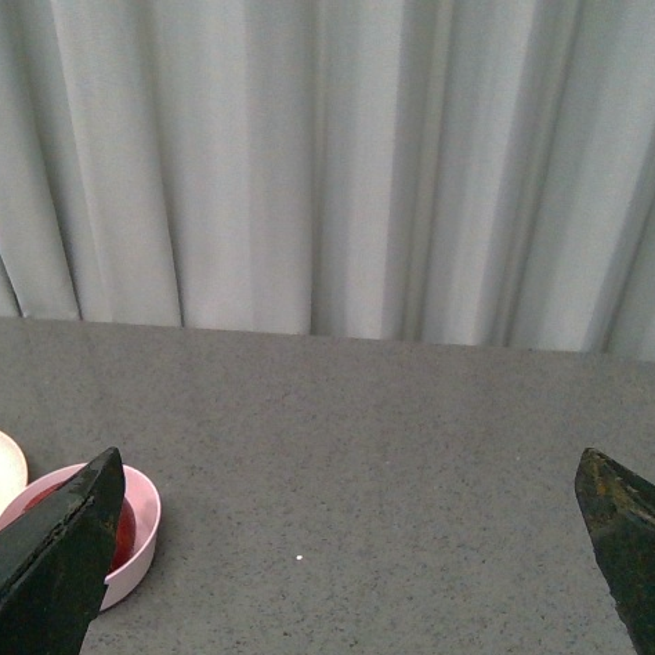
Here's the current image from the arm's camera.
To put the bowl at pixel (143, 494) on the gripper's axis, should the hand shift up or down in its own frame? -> down
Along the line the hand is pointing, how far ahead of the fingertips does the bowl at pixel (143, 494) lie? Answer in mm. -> 237 millimetres
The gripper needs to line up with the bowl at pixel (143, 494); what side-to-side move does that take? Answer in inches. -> 5.1 inches left
